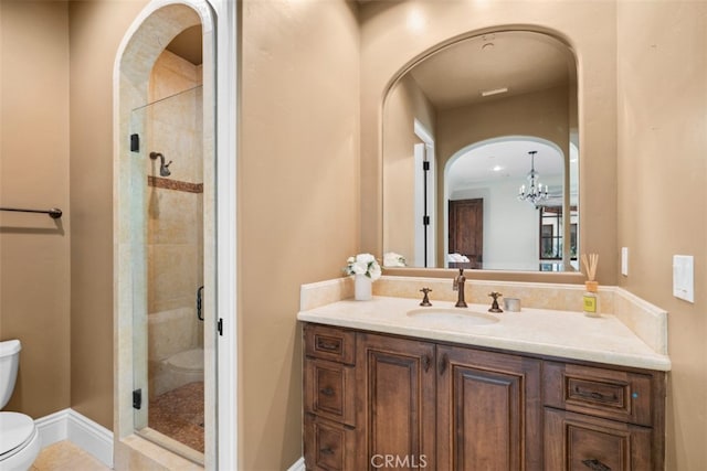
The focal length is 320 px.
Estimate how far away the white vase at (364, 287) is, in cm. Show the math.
Opposite edges: (363, 274), (363, 301)
Physical size ≈ 15.7 cm
Size in pixels = 301 − 274 = 27 px
Distance from the camera = focal length × physical size ÷ size in pixels = 320 × 15.7 ÷ 27 = 186.1 cm
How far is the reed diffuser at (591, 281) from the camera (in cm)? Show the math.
Opposite edges: (590, 253), (590, 316)
Physical size ≈ 28.9 cm
Size in pixels = 316 − 253 = 63 px
Distance from the camera = focal length × physical size ÷ size in pixels = 320 × 28.9 ÷ 63 = 146.8 cm
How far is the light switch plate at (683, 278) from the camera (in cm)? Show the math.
Opposite edges: (683, 255), (683, 300)
Physical size ≈ 12.0 cm
Size in pixels = 300 − 255 = 45 px
Distance from the camera = focal length × physical size ÷ size in pixels = 320 × 12.0 ÷ 45 = 85.3 cm
